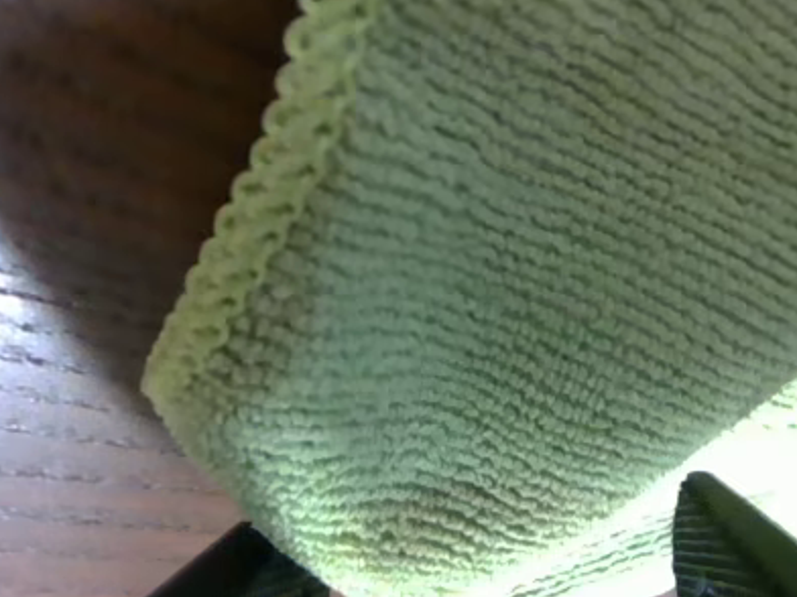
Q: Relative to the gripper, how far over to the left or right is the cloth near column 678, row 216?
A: 0.8 inches right.
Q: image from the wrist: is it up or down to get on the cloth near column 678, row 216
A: Up.
